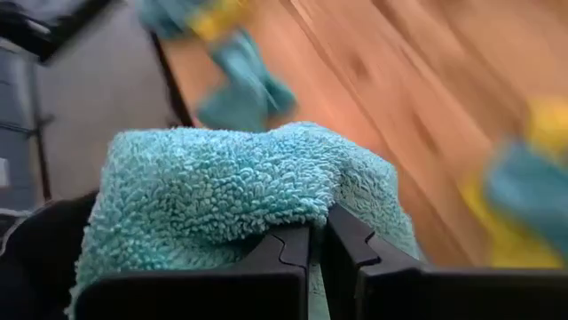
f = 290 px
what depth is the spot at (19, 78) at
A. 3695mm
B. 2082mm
B

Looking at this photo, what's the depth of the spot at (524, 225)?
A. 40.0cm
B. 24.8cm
B

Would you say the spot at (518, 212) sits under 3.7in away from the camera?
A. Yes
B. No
B

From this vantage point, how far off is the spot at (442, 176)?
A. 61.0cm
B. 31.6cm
B

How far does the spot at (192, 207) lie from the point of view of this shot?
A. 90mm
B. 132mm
A

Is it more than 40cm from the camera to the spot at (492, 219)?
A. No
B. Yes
A

